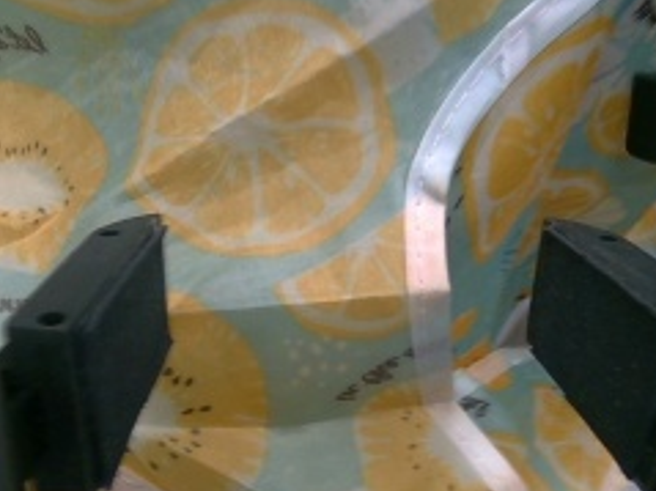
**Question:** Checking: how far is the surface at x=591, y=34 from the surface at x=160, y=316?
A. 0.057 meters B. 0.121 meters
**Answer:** B.

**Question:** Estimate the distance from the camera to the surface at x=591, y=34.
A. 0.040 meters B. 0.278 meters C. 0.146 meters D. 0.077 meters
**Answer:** C.

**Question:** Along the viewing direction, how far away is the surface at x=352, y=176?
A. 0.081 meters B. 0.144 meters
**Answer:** B.

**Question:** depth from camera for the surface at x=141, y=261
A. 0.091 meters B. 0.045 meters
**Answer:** A.

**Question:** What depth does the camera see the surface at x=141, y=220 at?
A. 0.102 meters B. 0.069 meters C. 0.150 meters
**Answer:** A.

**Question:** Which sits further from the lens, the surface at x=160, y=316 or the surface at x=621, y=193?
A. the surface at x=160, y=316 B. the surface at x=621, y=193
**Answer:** B.

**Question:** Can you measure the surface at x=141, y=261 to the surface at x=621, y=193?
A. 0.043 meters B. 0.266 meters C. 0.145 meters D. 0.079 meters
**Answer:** C.

